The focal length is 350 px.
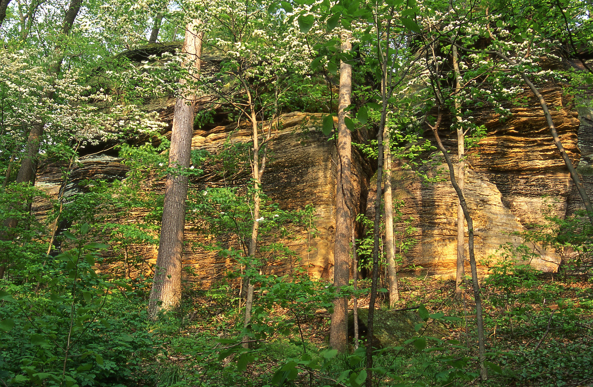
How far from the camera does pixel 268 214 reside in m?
8.64

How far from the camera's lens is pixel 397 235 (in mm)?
12117

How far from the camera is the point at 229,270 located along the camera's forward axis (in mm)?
9906

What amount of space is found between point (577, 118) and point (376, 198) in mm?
14611

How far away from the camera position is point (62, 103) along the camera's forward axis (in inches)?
474

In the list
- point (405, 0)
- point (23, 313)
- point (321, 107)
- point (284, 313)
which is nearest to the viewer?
point (405, 0)

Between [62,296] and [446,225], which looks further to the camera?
[446,225]

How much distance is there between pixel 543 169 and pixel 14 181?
17763mm

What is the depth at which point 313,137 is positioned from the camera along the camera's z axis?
12297 millimetres

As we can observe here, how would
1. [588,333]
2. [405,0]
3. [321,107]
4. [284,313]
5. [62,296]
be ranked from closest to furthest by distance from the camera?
[405,0] → [62,296] → [588,333] → [284,313] → [321,107]

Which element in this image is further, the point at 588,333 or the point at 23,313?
the point at 588,333

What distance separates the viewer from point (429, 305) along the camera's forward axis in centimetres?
990

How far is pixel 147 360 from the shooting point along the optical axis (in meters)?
4.82

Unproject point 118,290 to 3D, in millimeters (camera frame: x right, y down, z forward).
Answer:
(-3619, 1976, 7211)

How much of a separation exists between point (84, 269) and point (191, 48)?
8.03 m

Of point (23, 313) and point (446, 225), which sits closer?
point (23, 313)

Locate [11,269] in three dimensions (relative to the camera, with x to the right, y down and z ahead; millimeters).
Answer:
(-4336, 1158, 5402)

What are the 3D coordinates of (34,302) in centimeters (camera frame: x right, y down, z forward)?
(-365, 152, 494)

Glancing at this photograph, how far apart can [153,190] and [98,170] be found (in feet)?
9.81

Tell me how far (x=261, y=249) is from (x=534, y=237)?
7401 millimetres

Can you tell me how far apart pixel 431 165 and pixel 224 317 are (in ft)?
29.9

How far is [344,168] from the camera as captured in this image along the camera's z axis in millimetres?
8469

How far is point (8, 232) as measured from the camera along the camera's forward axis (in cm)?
877
